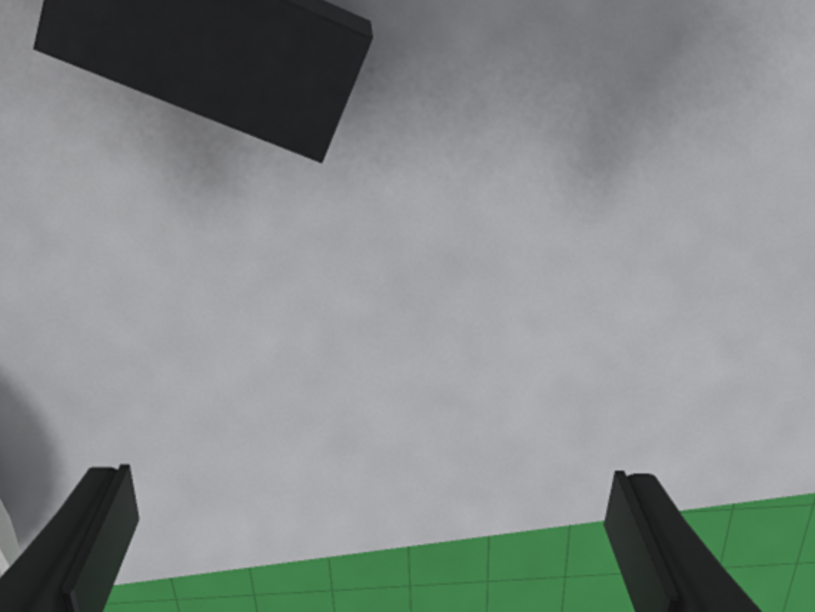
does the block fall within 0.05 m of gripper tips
no
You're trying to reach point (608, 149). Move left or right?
right
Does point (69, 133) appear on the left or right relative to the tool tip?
left
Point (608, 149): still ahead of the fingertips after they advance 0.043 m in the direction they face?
yes
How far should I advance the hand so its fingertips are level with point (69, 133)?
approximately 0.075 m
